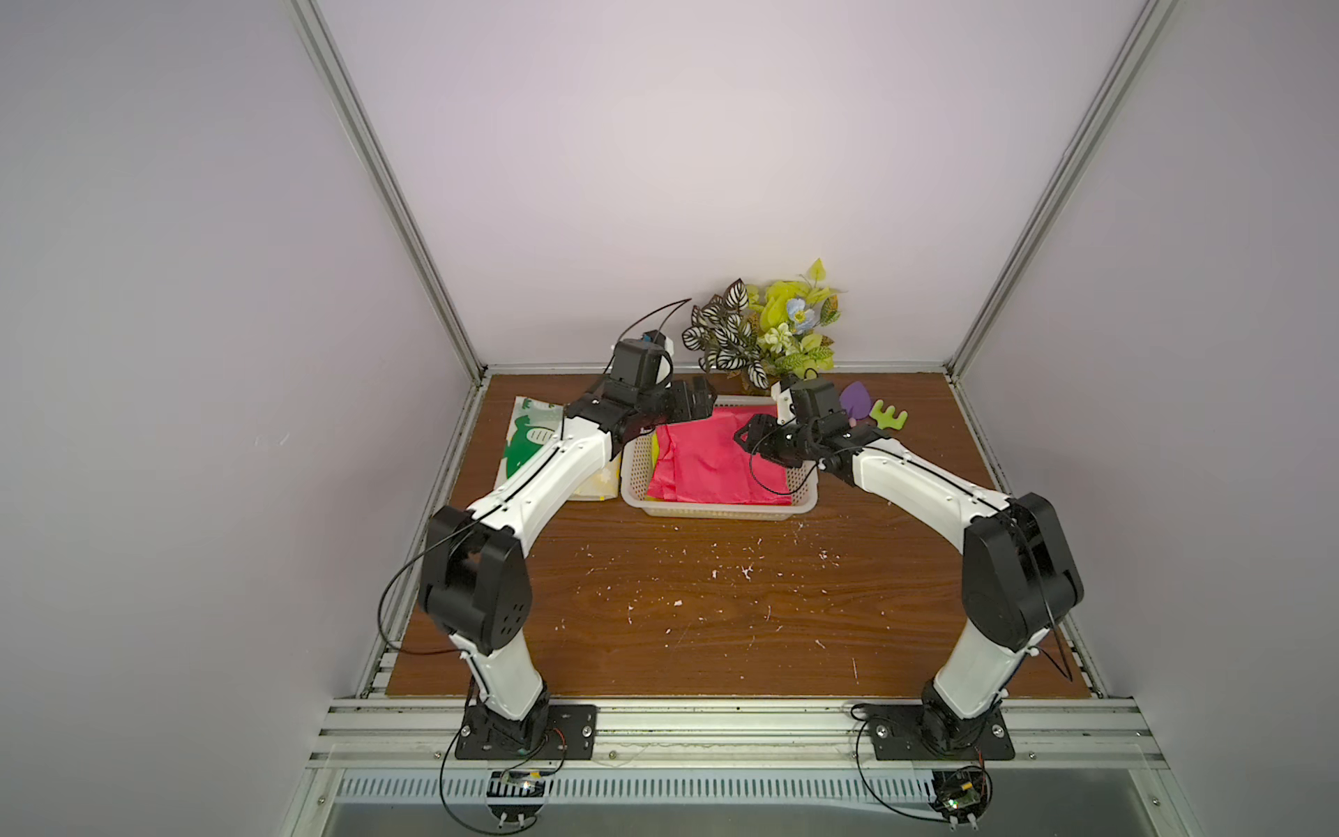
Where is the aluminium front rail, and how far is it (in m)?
(826, 732), 0.760 m
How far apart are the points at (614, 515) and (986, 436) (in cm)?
86.0
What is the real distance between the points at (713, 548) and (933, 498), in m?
0.480
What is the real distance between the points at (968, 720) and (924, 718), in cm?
6.4
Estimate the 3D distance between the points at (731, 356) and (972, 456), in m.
0.579
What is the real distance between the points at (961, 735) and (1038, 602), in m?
0.282
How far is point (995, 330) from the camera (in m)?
1.132
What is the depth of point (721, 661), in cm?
81.7
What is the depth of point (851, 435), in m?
0.679
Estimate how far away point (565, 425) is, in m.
0.603
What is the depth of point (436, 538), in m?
0.474
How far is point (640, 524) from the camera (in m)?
0.973
